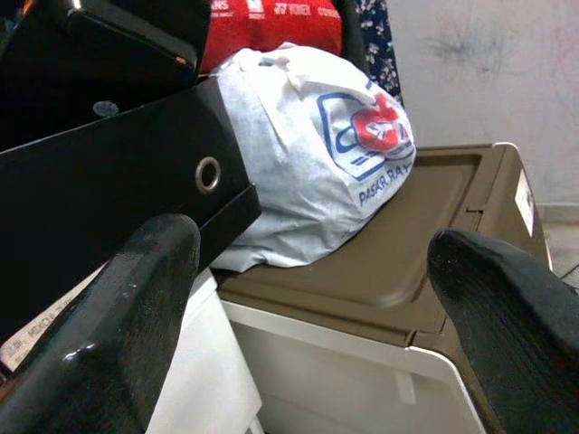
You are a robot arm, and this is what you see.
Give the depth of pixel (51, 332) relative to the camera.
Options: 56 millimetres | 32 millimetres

56 millimetres

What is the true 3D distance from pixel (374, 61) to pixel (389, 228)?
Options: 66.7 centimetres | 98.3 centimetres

98.3 centimetres

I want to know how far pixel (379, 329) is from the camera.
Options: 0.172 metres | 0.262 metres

0.262 metres

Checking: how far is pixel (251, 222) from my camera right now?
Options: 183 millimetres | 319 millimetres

319 millimetres

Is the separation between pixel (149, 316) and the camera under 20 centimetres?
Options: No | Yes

Yes

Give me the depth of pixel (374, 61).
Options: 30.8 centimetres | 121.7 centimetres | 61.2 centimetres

121.7 centimetres

